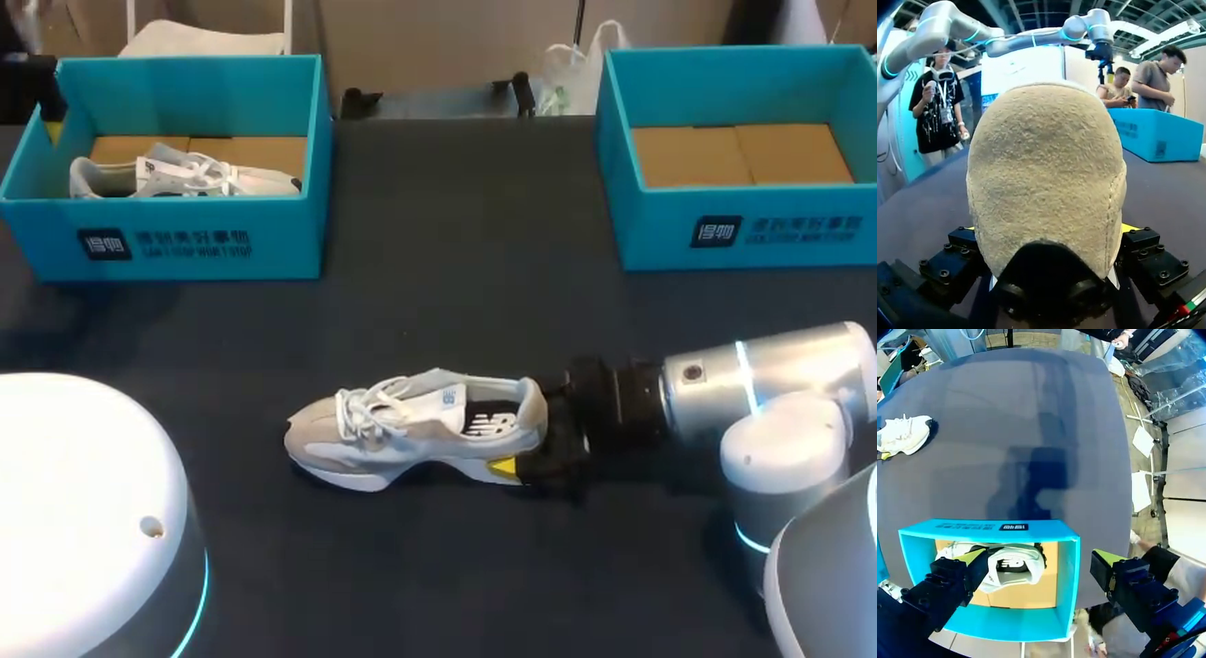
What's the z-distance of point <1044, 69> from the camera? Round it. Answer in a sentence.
It's about 155 cm away.
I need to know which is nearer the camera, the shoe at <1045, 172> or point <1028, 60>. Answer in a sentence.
The closer one is the shoe at <1045, 172>.
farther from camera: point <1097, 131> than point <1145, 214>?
No
